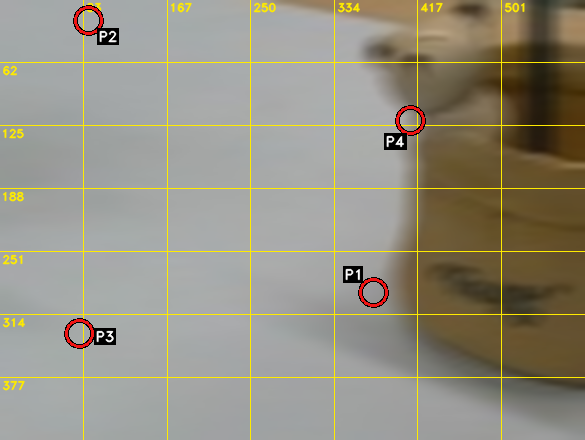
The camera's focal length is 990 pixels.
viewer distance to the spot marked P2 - 22.3 inches
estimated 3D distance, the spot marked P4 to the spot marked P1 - 4.7 inches
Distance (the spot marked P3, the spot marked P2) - 11.1 inches
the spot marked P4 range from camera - 16.8 inches
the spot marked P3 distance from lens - 13.0 inches
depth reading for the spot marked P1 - 13.1 inches
